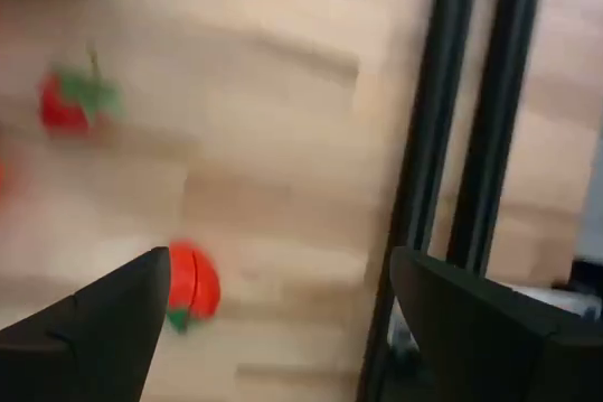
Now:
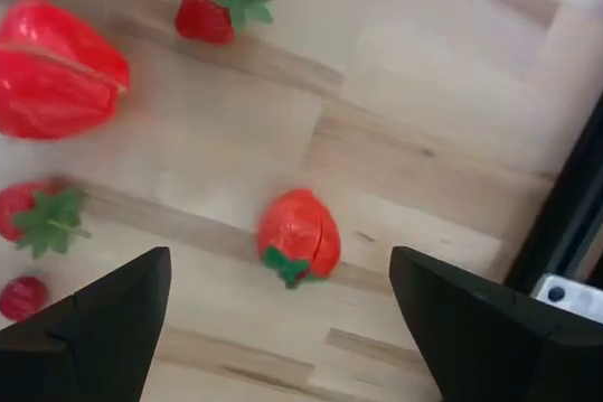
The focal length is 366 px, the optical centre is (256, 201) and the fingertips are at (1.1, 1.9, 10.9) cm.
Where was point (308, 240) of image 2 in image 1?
[184, 287]
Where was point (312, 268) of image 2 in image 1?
[192, 312]
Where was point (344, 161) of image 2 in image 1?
[216, 210]
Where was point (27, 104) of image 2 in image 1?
out of view
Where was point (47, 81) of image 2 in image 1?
out of view
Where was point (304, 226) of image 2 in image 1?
[180, 275]
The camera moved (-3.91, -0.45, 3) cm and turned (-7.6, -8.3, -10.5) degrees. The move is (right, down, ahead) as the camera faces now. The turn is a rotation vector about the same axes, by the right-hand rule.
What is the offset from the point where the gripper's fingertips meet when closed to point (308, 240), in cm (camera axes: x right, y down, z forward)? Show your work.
Same point in image 1: (184, 287)
Lens distortion: small
Corrected for the turn = (184, 287) rotated by (7.6, 8.3, 10.5) degrees = (229, 227)
Parallax in x = 229 - 308 = -79 px
Pixels from centre = 229 - 256 = -27 px
Depth = (focal length * move right - pixels from centre * move ahead) / parallax = (366 * (-3.91) - (-27) * 3) / (-79) = (-1431.06 - (-81)) / (-79) = -1350.06 / (-79) = 17.1 cm
Right of the camera = (x - centre x) * depth / focal length = (308 - 256) * 17.1 / 366 = 2.4 cm
Down from the camera = (y - centre y) * depth / focal length = (240 - 201) * 17.1 / 366 = 1.8 cm
Offset = (right, down, depth) - fingertips = (2.4, 1.8, 17.1) - (1.1, 1.9, 10.9) = (1.3, -0.1, 6.2) cm
If I closed now, would that point be between the fingertips? no
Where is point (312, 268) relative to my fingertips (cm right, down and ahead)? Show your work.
Same point in image 1: (192, 312)
Lens distortion: small
Corrected for the turn = (192, 312) rotated by (7.6, 8.3, 10.5) degrees = (233, 251)
Parallax in x = 233 - 312 = -79 px
Pixels from centre = 233 - 256 = -23 px
Depth = (focal length * move right - pixels from centre * move ahead) / parallax = (366 * (-3.91) - (-23) * 3) / (-79) = (-1431.06 - (-69)) / (-79) = -1362.06 / (-79) = 17.2 cm
Right of the camera = (x - centre x) * depth / focal length = (312 - 256) * 17.2 / 366 = 2.6 cm
Down from the camera = (y - centre y) * depth / focal length = (268 - 201) * 17.2 / 366 = 3.1 cm
Offset = (right, down, depth) - fingertips = (2.6, 3.1, 17.2) - (1.1, 1.9, 10.9) = (1.5, 1.2, 6.3) cm
If I closed now, would that point be between the fingertips? no
